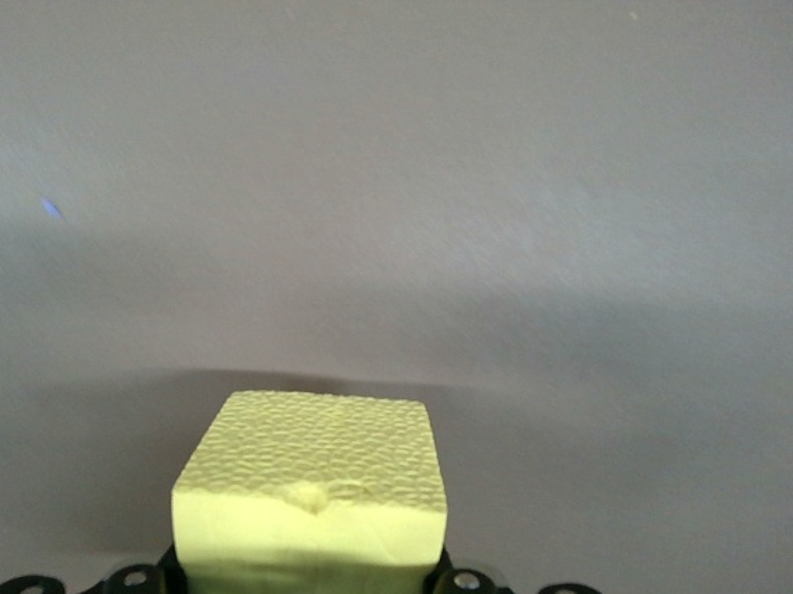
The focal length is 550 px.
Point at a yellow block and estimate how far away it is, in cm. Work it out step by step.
Pixel: (311, 507)
Endpoints: (174, 531), (443, 531)
Size in the image = 443 − 174 = 269 px
True size ≈ 5.8 cm
Depth = focal length × true size ÷ size in the image = 550 × 5.8 ÷ 269 = 11.9 cm
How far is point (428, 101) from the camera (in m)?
0.204
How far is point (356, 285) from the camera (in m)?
0.211
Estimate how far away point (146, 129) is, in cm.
19.2
